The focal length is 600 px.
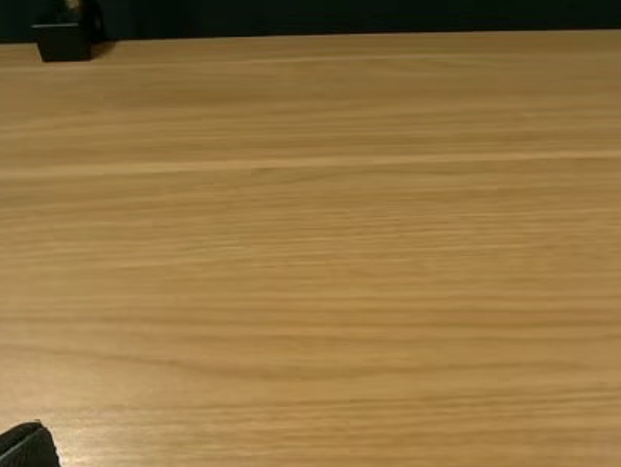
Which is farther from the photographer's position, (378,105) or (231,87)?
(231,87)

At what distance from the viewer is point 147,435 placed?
25.4cm

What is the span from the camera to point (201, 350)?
0.944 ft

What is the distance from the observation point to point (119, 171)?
0.41 m

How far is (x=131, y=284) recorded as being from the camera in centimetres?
32.6

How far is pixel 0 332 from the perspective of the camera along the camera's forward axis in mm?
304

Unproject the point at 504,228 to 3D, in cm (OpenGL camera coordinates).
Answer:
(11.5, 0.3, -34.9)

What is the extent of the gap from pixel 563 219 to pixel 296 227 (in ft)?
0.53

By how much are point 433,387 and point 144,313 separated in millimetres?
149

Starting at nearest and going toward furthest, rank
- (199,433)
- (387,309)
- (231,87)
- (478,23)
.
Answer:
(199,433) → (387,309) → (231,87) → (478,23)

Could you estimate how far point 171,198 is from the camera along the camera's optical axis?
38.7 centimetres

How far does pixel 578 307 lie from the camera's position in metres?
0.30

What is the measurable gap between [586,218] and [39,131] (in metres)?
0.39

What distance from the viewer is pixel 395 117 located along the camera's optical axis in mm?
458

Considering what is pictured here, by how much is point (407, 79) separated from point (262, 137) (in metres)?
0.15

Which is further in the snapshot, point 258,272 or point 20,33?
point 20,33

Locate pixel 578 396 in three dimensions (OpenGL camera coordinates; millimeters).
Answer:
(118, -72, -257)

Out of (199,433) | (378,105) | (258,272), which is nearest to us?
(199,433)

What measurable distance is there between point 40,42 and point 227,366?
41.8cm

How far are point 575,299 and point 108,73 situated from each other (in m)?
0.43

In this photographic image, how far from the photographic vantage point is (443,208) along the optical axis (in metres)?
0.37

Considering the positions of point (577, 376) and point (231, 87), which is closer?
point (577, 376)

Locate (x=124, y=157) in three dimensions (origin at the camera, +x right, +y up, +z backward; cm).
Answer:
(-13.0, 5.3, -42.7)
